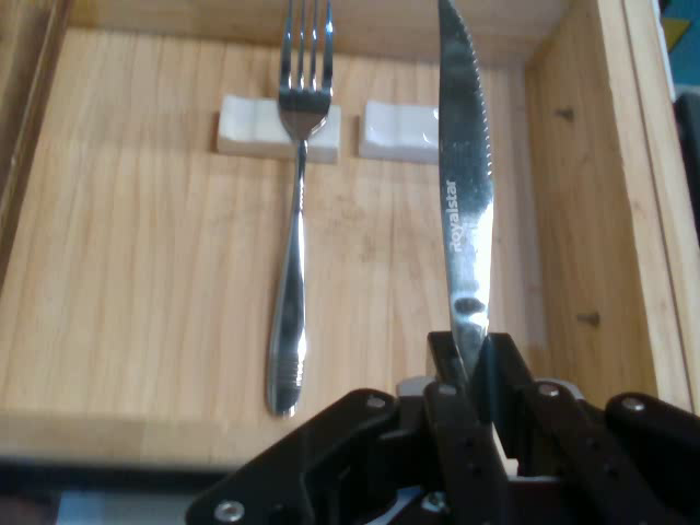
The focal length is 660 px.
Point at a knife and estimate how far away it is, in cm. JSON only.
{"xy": [465, 142], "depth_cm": 18.6}
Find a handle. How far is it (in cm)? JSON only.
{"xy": [286, 356], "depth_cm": 35.8}
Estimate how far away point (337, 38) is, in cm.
43.3
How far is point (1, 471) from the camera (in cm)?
26.1
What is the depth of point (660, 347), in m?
0.296
